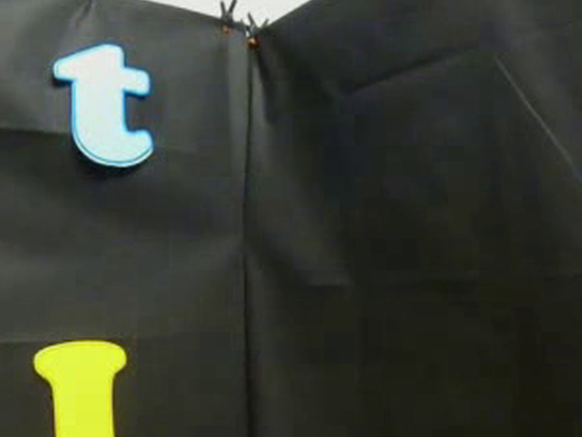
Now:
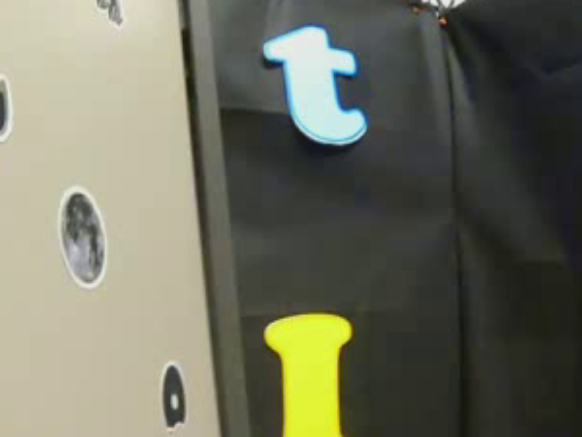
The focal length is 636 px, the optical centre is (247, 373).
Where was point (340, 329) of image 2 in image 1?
[114, 355]
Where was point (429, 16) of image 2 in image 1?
[239, 35]
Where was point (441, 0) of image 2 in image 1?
[253, 19]
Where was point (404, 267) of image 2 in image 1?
[187, 291]
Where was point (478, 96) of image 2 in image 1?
[276, 116]
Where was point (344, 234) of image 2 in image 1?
[122, 258]
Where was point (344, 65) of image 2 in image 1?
[136, 84]
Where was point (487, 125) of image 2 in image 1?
[282, 146]
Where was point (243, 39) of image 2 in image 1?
[31, 57]
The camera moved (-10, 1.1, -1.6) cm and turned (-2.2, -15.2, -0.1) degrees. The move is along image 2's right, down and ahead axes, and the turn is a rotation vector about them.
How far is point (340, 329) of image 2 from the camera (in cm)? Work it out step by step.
In image 1: (114, 355)
Lens distortion: too large to triangulate
Depth by eye ≈ 114.3 cm
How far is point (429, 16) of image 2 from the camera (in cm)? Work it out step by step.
In image 1: (239, 35)
Lens distortion: too large to triangulate
Depth by eye ≈ 112.4 cm
